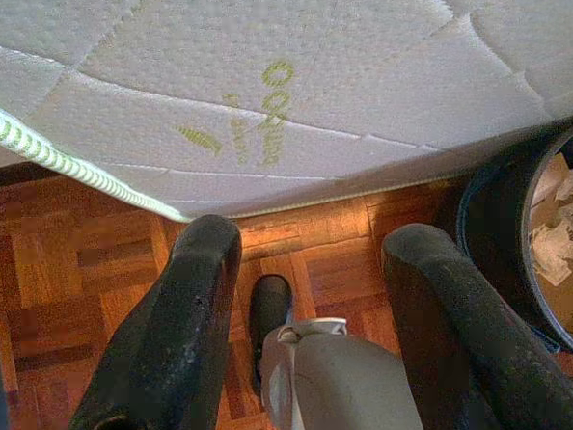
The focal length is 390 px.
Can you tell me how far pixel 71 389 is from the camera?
617 millimetres

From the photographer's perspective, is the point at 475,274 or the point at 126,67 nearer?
the point at 475,274

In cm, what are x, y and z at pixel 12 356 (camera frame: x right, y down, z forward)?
(-43.5, 22.4, 61.8)

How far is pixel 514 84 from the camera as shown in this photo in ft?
0.794

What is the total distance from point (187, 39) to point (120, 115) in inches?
2.51

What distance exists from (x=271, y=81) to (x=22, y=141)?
4.45 inches

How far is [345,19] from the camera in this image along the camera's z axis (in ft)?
0.452

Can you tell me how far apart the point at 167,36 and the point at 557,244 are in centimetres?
51.9

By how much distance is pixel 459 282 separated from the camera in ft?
0.233

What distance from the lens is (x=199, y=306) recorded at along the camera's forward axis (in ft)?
0.215

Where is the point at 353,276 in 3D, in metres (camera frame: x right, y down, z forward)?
(0.112, 0.102, 0.657)

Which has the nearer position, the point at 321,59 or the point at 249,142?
the point at 321,59

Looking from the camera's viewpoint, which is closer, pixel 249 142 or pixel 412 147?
pixel 249 142

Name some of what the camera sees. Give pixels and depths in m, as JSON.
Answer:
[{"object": "parquet floor", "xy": [72, 266], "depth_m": 0.637}]

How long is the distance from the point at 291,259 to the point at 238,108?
48.0 cm

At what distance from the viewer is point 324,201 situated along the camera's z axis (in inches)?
25.59

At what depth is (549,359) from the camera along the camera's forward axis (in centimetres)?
6.0

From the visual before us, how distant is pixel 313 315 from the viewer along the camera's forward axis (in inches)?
25.87
